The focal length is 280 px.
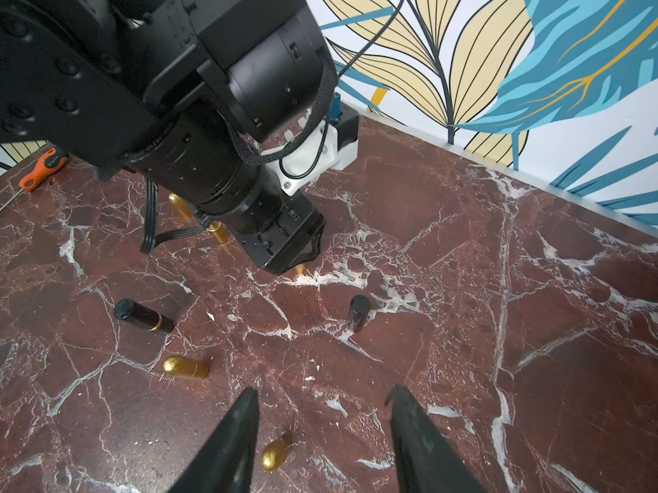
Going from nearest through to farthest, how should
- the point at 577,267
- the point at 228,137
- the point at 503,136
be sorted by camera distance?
the point at 228,137
the point at 577,267
the point at 503,136

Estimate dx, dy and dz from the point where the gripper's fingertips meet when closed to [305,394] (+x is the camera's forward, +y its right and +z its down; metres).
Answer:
(0.215, -0.025, 0.105)

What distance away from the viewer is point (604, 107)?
35.5cm

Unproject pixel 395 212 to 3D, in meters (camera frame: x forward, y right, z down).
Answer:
(0.416, 0.098, -0.048)

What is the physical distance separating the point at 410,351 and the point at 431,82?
0.382 meters

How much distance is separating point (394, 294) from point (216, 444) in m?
0.313

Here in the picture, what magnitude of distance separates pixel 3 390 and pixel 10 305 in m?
0.105

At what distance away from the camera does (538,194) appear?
426 millimetres

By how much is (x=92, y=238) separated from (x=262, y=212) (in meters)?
0.353

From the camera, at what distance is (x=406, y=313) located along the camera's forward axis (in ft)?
1.147

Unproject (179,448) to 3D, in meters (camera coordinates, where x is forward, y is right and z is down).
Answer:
(0.289, -0.157, 0.198)

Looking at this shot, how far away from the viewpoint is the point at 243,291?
0.364 metres

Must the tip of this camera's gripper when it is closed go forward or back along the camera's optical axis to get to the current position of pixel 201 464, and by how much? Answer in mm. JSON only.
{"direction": "back", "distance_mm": 32}

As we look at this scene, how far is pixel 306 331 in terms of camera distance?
1.119 ft

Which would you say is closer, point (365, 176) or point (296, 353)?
point (296, 353)

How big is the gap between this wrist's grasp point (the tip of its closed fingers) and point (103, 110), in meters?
0.134

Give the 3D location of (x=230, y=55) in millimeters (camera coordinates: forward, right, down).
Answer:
(129, -46, -84)

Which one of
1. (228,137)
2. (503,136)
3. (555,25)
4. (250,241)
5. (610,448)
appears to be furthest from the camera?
(503,136)

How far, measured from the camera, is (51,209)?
42.7 cm

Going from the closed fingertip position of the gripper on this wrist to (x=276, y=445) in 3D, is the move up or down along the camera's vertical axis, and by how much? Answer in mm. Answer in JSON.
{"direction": "down", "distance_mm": 117}

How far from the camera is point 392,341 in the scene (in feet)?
1.099

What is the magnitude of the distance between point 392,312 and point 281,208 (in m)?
0.199

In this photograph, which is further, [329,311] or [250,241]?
[329,311]

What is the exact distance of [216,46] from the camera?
12.4cm

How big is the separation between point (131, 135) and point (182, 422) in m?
0.297

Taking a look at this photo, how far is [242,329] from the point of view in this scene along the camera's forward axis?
1.124 ft

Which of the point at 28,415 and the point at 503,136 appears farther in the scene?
the point at 503,136
